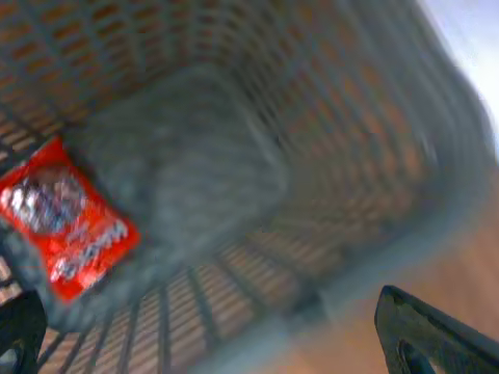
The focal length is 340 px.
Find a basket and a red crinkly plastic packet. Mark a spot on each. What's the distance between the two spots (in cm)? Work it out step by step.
Basket: at (270, 123), depth ≈ 42.0 cm
Red crinkly plastic packet: at (44, 197), depth ≈ 37.7 cm
Difference across the image ≈ 27.7 cm
Depth difference = 42.0 - 37.7 = 4.3 cm
Straight-line distance = sqrt(difference across the image^2 + depth difference^2) = sqrt(27.7^2 + 4.3^2) = 28.0 cm
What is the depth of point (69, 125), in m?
0.41
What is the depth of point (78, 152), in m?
0.41
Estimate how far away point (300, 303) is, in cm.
20.2
